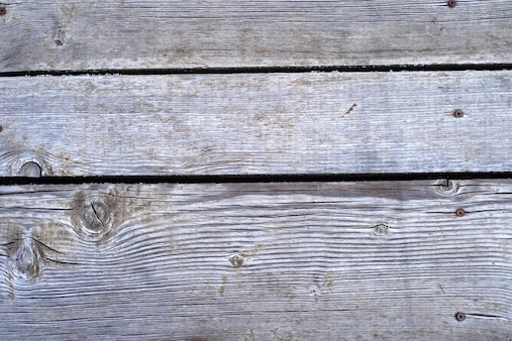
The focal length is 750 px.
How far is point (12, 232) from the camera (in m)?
0.712
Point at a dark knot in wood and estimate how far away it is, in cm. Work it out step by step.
Pixel: (94, 215)
Endpoints: (91, 239), (96, 195)
Span in the image = √((96 - 91)² + (239 - 195)²) = 44 px
Actual span ≈ 4.2 cm
Depth = focal length · actual span / span in the image = 750 · 4.2 / 44 = 71.6 cm
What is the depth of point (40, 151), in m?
0.712
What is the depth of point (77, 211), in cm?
71.0
